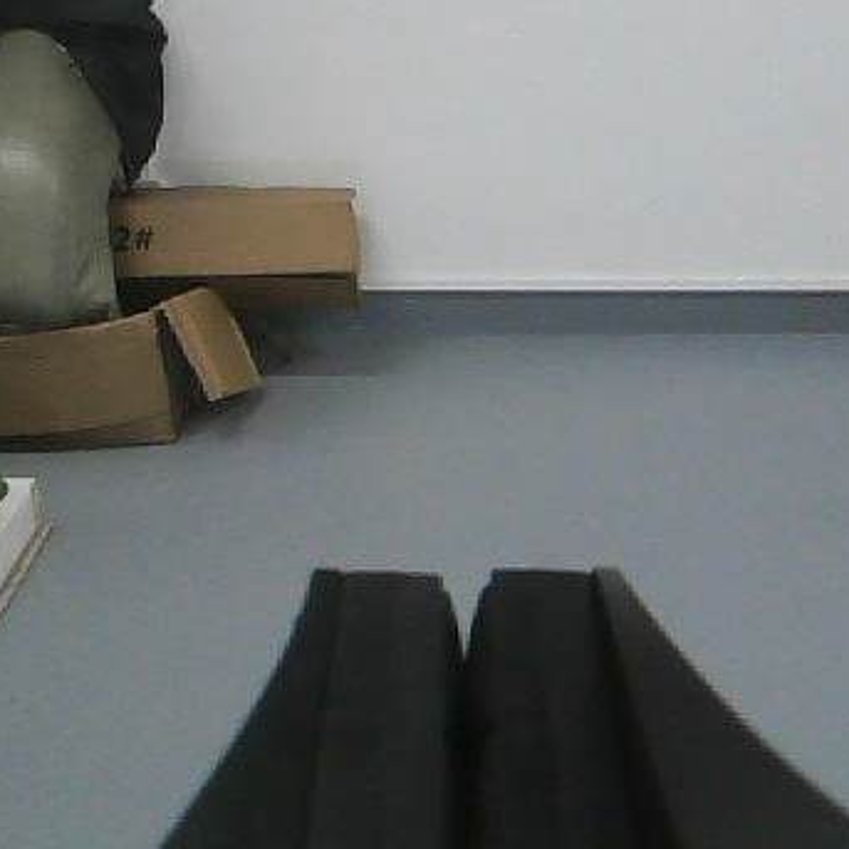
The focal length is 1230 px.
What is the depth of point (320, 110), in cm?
256.3
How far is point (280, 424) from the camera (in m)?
2.307
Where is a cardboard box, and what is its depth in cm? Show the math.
Location: (271, 248)
Opposite edges: (233, 189), (233, 305)
Apparent span = 305 - 189 = 116 px
Actual span ~ 23.4 cm
Distance = focal length * actual span / apparent span = 1230 * 23.4 / 116 = 248.1 cm
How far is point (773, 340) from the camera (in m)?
2.704
